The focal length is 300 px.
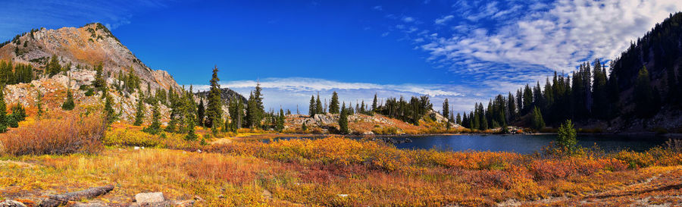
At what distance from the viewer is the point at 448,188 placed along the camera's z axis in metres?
12.4

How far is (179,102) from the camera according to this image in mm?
51219

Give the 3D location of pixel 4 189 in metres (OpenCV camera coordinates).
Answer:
(-8.83, 2.25, 7.87)

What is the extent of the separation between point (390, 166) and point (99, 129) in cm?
1673

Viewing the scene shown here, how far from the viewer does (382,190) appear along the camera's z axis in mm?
11695

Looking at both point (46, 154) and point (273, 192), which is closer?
point (273, 192)

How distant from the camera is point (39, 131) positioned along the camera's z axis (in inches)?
589

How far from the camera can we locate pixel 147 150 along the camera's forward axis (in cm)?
1986

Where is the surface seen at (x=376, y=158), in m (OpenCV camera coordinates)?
(2.24, 3.39, 18.62)

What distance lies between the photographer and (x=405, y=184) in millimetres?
12906

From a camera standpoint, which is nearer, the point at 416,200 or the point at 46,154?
the point at 416,200

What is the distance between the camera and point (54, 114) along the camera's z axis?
1938 centimetres

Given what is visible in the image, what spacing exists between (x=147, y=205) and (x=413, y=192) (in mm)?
8690

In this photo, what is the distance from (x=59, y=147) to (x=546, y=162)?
26.3m

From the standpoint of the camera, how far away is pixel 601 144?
57562mm

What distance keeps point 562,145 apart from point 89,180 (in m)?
30.0

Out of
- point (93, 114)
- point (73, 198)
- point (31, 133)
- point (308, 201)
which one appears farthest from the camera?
point (93, 114)

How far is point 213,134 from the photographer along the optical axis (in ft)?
202

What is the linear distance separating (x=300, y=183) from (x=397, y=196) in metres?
4.53

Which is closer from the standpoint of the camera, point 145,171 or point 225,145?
point 145,171

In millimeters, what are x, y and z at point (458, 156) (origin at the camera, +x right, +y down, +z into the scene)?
(7922, 3589, 20297)

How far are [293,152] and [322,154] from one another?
2510 mm

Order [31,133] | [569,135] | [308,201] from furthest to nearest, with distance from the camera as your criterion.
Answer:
[569,135]
[31,133]
[308,201]
